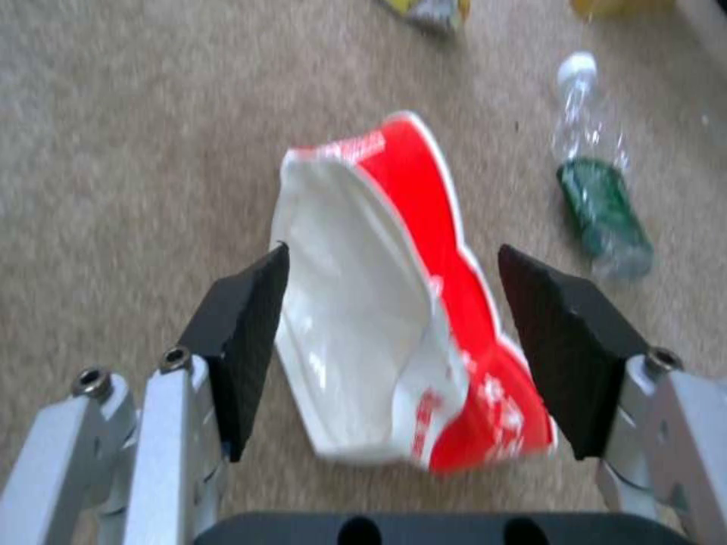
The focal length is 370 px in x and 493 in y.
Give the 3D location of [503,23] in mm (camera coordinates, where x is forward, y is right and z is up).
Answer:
(336, 132, 175)

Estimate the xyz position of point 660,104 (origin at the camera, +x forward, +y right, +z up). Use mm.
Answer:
(404, 337, 144)

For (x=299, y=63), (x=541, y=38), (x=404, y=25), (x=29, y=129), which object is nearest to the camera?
(x=29, y=129)

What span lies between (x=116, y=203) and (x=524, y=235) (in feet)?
0.754

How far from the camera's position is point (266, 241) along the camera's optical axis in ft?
0.575

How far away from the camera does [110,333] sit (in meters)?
0.139

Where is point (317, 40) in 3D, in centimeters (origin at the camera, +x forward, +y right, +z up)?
(23.6, -2.8, 11.3)

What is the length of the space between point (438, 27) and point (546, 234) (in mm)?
148

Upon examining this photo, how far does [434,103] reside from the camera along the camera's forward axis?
257mm

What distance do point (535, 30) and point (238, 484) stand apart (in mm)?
388

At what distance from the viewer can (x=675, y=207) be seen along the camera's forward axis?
33.2 centimetres

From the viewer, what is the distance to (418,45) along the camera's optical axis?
0.274 meters

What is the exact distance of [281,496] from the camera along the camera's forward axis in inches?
5.54

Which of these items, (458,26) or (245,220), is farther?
(458,26)

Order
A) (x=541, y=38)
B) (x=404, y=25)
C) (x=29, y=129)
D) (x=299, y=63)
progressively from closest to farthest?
(x=29, y=129)
(x=299, y=63)
(x=404, y=25)
(x=541, y=38)

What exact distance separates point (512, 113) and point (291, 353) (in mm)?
231

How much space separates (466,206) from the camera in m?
0.233

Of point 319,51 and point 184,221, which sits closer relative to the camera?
point 184,221

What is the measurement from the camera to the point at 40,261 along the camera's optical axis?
0.138m

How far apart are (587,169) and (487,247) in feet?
0.334

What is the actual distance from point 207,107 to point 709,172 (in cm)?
49.7

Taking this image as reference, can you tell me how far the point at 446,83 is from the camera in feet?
0.886

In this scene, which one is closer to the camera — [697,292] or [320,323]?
[320,323]
